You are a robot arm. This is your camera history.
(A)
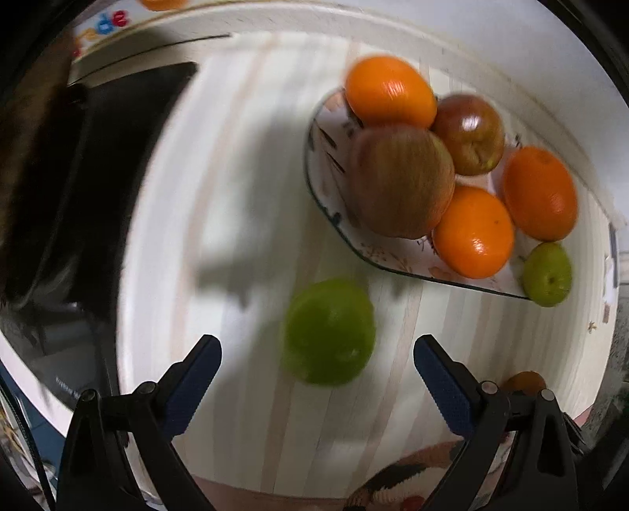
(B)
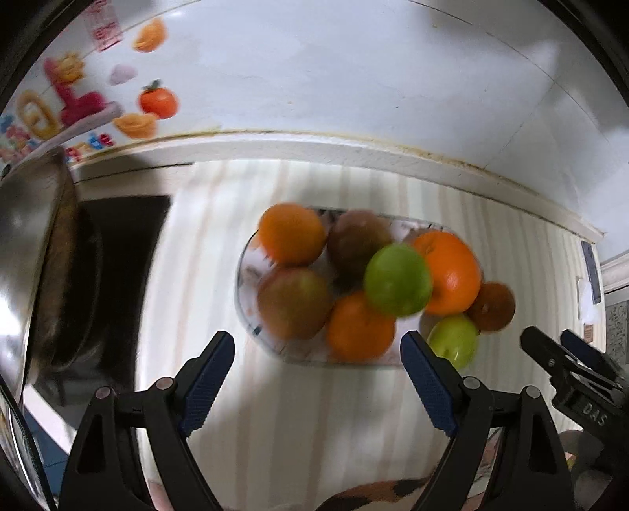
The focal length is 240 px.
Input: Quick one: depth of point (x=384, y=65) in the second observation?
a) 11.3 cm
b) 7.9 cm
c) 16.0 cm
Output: c
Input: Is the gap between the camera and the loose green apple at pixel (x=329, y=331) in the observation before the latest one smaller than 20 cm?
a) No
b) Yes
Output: b
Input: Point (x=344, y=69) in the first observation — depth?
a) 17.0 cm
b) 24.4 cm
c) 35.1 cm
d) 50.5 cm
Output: a
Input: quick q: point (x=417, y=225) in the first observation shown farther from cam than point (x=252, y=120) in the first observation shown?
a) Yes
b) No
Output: b
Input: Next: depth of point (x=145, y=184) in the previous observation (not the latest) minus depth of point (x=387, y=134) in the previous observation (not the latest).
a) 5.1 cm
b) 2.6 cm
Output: a
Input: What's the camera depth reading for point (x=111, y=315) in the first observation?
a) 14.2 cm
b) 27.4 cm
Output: a
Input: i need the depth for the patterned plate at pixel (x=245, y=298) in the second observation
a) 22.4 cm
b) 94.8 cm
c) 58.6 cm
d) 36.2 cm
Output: a
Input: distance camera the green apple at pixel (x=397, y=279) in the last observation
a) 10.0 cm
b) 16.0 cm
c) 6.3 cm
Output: b
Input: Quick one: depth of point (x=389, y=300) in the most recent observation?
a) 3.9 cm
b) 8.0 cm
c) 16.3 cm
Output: c
